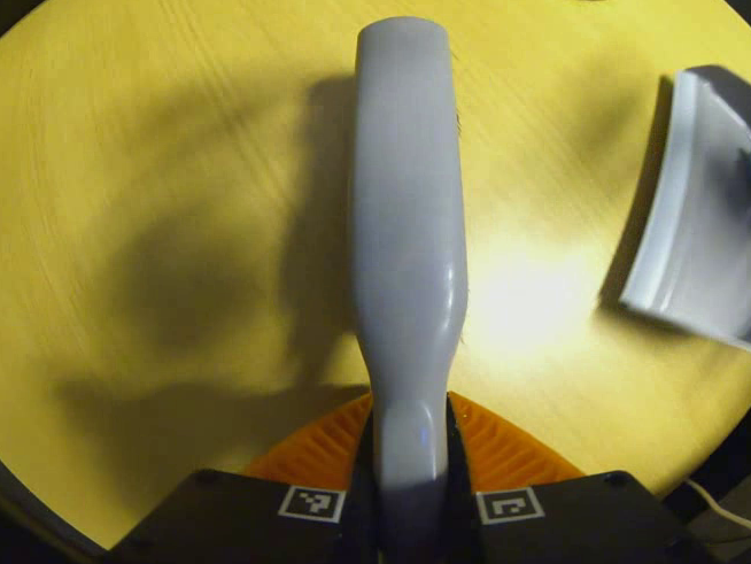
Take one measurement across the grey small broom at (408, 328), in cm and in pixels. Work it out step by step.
Real span ≈ 2.9 cm
Edges: (357, 330), (461, 326)
Apparent span = √((461 - 357)² + (330 - 326)²) = 104 px
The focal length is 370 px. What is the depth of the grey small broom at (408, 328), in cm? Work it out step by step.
Distance from the camera = focal length × real span / apparent span = 370 × 2.9 / 104 = 10.3 cm
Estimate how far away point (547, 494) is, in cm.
6.1
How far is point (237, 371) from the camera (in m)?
0.13
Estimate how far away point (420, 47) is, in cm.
10.6
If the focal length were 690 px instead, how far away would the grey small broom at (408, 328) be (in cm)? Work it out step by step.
Distance from the camera = focal length × real span / apparent span = 690 × 2.9 / 104 = 19.2 cm
